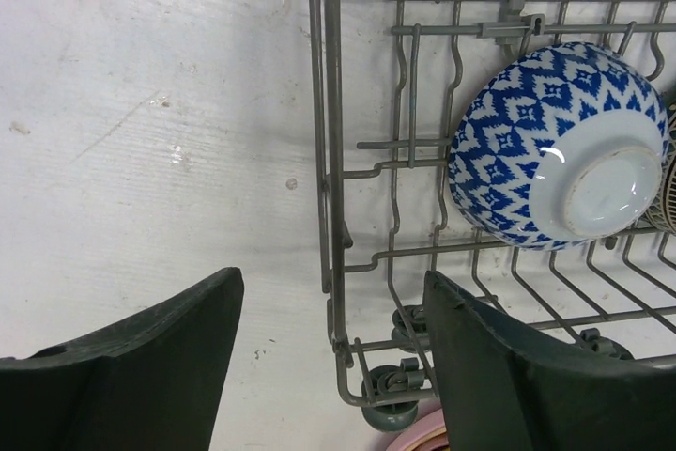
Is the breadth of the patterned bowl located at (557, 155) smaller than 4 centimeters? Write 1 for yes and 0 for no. 0
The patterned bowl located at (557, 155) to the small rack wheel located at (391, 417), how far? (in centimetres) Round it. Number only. 14
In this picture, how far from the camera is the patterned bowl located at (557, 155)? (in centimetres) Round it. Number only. 18
